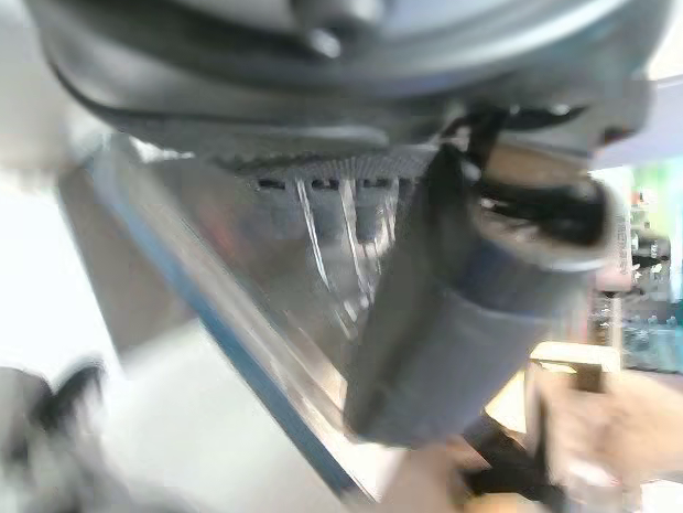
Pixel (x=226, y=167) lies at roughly 7.7 cm from the camera.
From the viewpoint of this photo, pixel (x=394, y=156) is 6.9 cm away.
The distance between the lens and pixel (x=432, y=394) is 9.6 cm.
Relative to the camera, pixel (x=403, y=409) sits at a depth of 10.5 cm.
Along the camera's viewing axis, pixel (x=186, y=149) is 6.6 cm out.
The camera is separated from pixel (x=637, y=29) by 3.7 cm.
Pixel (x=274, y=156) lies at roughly 6.5 cm from the camera.
